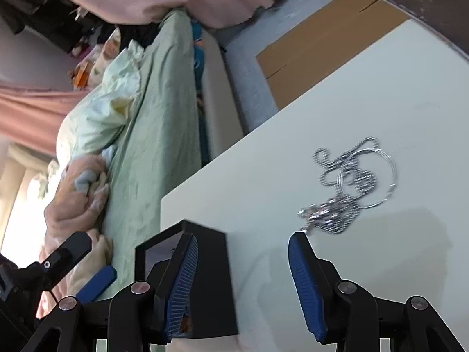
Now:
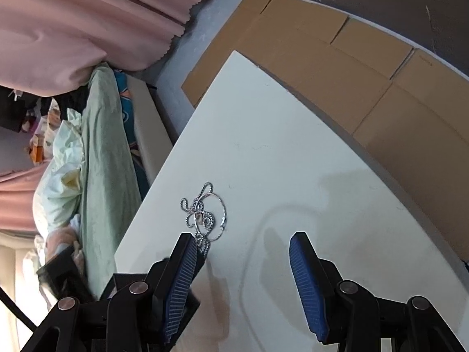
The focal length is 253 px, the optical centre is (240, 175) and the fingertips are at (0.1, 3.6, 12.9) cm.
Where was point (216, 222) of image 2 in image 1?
[380, 185]
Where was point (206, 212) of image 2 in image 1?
[364, 171]
